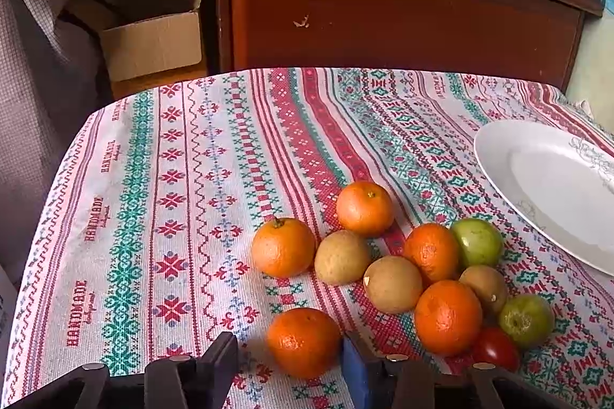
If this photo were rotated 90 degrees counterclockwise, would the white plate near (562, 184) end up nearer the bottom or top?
top

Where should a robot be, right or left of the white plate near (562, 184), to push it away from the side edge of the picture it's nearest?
right

